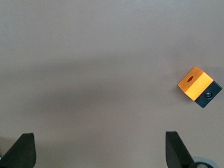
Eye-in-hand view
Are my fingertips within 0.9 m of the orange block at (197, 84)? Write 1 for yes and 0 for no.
1
